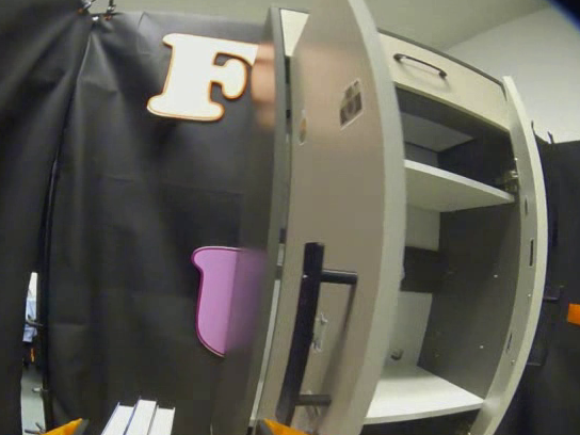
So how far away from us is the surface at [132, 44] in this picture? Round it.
75 centimetres from the camera.

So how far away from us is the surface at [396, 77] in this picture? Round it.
54 centimetres from the camera.

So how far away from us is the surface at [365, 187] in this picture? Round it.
22 centimetres from the camera.

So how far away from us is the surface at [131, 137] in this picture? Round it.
72 centimetres from the camera.

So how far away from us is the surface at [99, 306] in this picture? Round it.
64 centimetres from the camera.

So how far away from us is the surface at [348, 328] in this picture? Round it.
21 centimetres from the camera.

